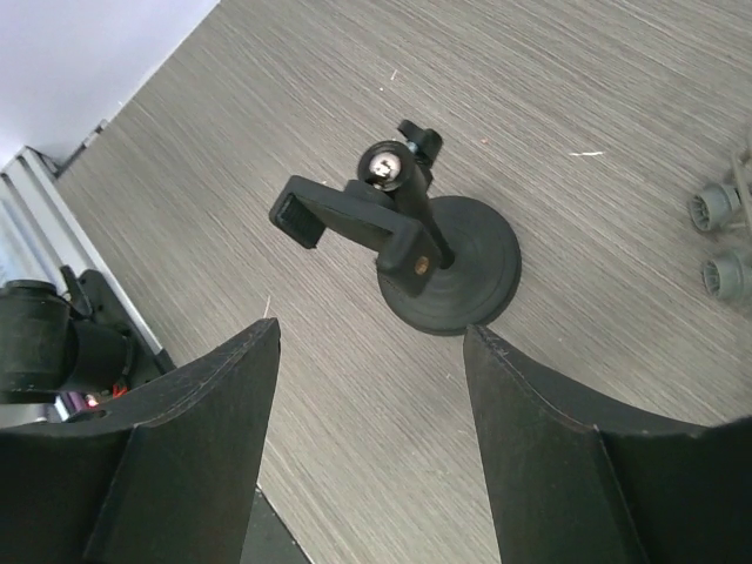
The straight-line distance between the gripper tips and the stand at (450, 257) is 0.20 meters.
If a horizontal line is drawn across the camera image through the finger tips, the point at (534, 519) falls below it.
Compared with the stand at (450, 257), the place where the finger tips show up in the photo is lower.
